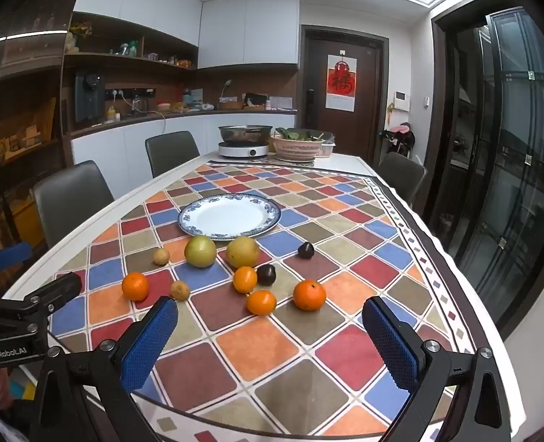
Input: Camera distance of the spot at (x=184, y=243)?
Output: 38.2 cm
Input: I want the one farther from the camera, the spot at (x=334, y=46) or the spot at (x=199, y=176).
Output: the spot at (x=334, y=46)
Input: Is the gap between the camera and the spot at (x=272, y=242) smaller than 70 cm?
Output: yes
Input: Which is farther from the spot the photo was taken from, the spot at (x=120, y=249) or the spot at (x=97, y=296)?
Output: the spot at (x=120, y=249)
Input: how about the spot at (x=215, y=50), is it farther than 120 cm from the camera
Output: yes
